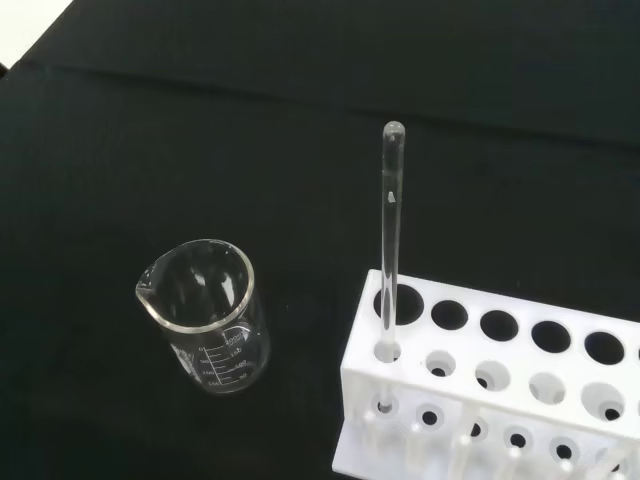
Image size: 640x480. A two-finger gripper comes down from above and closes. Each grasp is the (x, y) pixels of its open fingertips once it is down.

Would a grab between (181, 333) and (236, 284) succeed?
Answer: No

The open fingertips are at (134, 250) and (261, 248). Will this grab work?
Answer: No

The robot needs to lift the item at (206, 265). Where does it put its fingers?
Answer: [[137, 334], [269, 280]]

